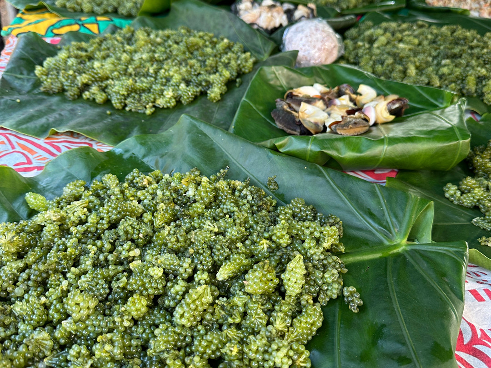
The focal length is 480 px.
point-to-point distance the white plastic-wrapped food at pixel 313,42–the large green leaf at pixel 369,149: 247mm
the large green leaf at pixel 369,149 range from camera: 523mm
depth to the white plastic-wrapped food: 700mm
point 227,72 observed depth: 640mm
